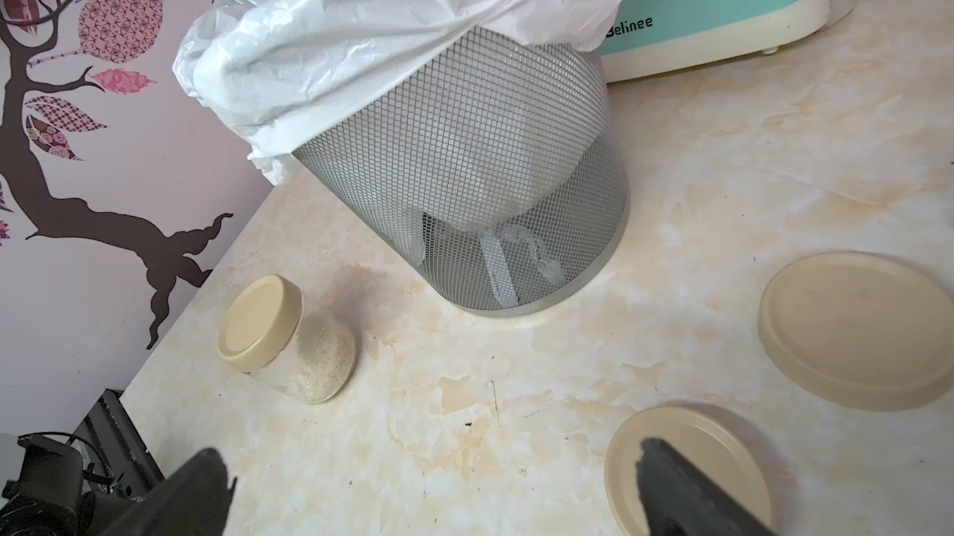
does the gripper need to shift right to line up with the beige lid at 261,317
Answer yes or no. No.
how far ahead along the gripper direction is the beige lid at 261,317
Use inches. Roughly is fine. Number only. 9
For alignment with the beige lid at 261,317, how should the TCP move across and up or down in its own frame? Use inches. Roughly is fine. left 6, then down 6
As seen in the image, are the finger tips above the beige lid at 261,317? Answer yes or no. No.
